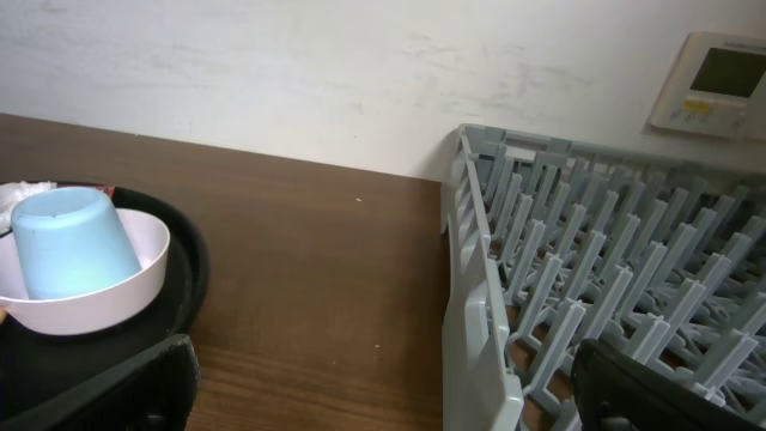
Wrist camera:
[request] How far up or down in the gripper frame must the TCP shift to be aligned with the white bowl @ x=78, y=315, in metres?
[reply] 0.101 m down
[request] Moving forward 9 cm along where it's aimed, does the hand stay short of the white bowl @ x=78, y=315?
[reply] yes
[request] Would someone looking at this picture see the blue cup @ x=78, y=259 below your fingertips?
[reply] no
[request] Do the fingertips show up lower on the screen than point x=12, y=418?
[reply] no
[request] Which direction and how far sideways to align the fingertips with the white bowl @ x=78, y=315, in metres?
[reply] 0.207 m to the left
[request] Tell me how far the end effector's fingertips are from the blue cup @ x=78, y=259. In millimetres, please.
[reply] 263 mm
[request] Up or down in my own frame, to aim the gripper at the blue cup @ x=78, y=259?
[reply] down
